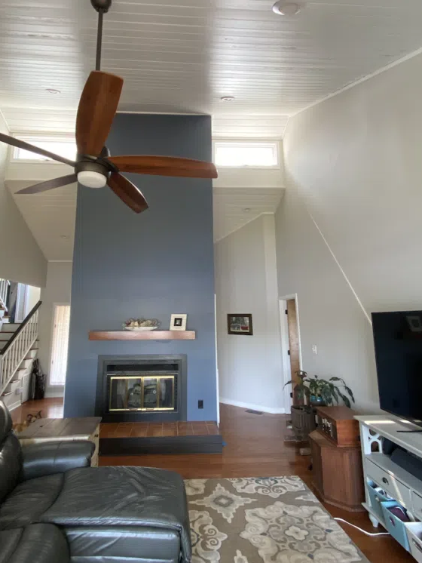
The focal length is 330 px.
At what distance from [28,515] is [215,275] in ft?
17.4

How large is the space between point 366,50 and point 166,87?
2.17 metres

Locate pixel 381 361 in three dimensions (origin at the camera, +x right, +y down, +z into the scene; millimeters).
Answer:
(1369, 640, 2776)

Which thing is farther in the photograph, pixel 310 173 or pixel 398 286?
pixel 310 173

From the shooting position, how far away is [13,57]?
3127 millimetres

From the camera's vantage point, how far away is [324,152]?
4.02 meters

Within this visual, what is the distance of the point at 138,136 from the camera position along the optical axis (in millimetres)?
4802

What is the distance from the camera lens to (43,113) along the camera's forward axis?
4580 millimetres

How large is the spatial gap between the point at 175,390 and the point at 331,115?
3.94 meters

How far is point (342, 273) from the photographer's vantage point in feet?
12.4

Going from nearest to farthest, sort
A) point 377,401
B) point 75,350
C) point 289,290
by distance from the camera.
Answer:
point 377,401, point 75,350, point 289,290

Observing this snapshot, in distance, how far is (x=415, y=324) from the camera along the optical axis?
2417 mm

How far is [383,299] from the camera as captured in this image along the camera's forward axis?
123 inches

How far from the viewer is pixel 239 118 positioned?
5.01 m

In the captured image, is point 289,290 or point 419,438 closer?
point 419,438

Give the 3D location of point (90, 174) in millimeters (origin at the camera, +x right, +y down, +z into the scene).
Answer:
(-862, -765, 2272)

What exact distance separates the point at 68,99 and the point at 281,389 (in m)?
5.35

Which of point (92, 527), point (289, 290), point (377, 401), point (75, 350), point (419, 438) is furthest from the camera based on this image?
point (289, 290)

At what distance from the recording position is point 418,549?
2004 millimetres

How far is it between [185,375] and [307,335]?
5.76ft

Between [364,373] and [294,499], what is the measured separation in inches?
54.3

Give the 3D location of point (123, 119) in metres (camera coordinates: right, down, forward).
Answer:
(-1.32, -2.45, 4.80)

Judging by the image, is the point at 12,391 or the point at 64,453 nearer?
the point at 64,453
